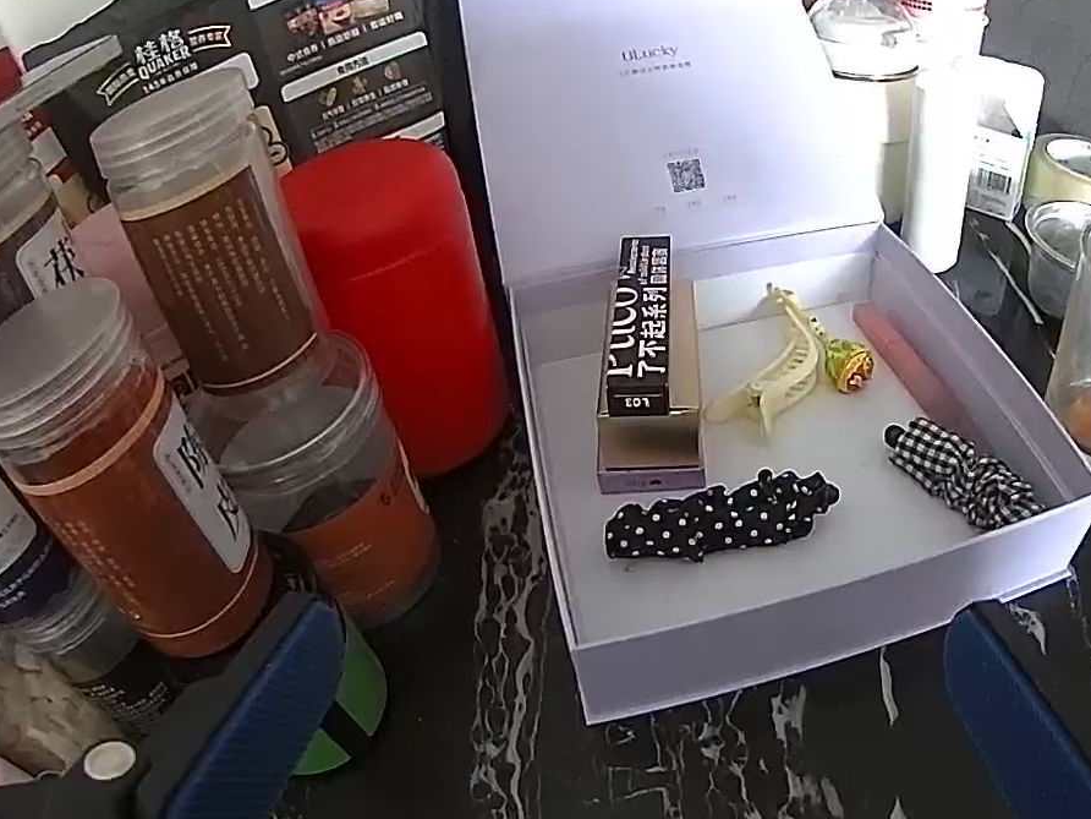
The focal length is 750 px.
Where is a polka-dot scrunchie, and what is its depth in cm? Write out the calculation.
Position in the image: (718, 518)
Opposite edges: (604, 539), (840, 494)
Size in pixels = sqrt((840 - 604)^2 + (539 - 494)^2) = 240 px
Real size: about 10.4 cm
Depth = focal length * real size / size in pixels = 750 * 10.4 / 240 = 32.5 cm
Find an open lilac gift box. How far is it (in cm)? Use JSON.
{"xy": [824, 607], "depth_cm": 25.2}
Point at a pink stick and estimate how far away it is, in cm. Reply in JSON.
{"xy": [908, 359], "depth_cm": 39.0}
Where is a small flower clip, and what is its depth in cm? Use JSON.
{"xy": [844, 366], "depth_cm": 37.9}
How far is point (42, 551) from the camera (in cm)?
18.5
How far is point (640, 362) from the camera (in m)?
0.31
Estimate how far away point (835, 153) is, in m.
0.42
